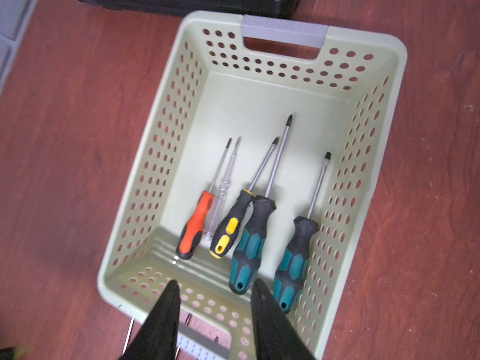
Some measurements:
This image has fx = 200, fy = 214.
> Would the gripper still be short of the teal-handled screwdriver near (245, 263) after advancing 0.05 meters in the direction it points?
Yes
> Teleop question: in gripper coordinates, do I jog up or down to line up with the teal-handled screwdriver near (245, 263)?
Down
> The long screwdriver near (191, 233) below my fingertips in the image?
No
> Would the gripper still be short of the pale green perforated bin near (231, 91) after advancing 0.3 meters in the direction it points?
No
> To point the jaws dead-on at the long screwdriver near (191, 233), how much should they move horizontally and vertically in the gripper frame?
0.036 meters left; 0.079 meters down
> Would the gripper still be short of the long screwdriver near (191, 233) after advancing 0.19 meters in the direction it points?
No
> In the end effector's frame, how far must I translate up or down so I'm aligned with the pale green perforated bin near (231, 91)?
0.063 meters up
